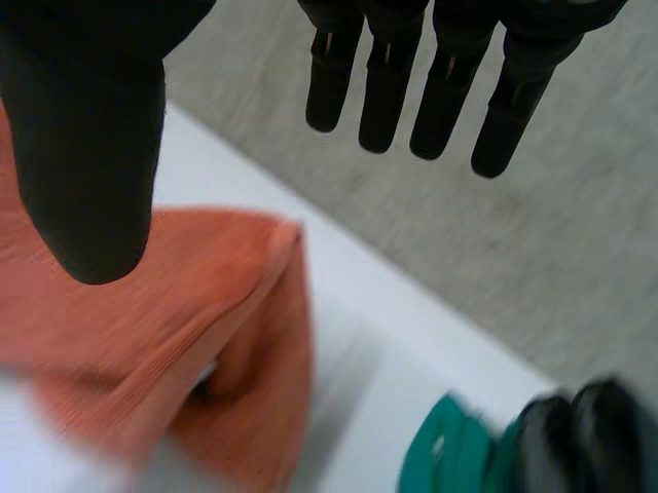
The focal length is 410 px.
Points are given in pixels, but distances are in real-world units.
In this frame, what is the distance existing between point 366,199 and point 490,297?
8.34 inches

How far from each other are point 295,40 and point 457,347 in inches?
17.83

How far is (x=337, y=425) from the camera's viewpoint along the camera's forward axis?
283 mm

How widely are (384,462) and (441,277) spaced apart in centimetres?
32.2

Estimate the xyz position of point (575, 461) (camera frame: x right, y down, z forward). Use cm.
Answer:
(14.2, 12.4, 22.8)

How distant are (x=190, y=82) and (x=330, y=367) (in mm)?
513

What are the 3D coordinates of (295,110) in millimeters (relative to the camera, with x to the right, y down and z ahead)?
(-43, -190, 579)

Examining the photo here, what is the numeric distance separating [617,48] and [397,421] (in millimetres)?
441

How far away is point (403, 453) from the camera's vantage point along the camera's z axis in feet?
0.946

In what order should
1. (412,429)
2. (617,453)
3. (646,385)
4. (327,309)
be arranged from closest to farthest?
(617,453)
(412,429)
(327,309)
(646,385)

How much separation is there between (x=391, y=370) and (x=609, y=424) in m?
0.172

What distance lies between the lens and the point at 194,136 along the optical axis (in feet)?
1.972

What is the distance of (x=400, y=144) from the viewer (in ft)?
1.749

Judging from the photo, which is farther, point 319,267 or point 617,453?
point 319,267

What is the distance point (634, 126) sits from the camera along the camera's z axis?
43.4 centimetres

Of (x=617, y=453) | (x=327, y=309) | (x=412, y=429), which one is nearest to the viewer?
(x=617, y=453)

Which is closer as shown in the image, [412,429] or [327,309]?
[412,429]

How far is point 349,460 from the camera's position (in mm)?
262

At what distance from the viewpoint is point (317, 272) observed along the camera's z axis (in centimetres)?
44.5

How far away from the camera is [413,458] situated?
0.916 ft

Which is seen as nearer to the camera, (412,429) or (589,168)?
(412,429)

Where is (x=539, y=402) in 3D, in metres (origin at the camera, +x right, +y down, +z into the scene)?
(0.149, 0.111, 0.279)

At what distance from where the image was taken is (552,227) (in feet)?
1.601
